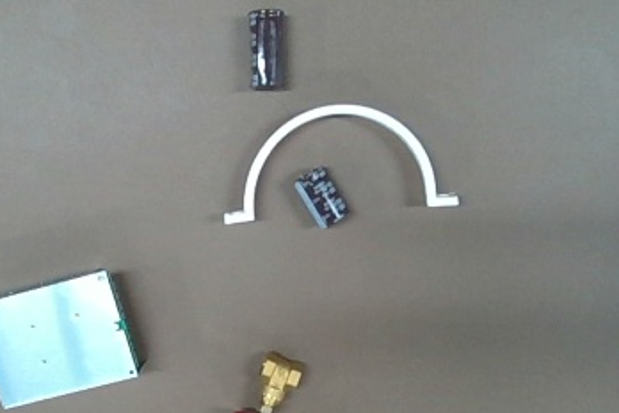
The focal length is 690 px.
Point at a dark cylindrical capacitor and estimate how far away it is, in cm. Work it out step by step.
Location: (267, 24)
Endpoints: (267, 9), (267, 89)
Apparent span = 89 - 9 = 80 px
Physical span ~ 6.4 cm
Distance from the camera = focal length * physical span / apparent span = 690 * 6.4 / 80 = 55.2 cm
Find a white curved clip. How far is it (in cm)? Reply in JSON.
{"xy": [433, 198], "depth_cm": 58.5}
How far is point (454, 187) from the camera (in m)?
0.60
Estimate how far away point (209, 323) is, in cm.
63.3
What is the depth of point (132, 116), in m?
0.60
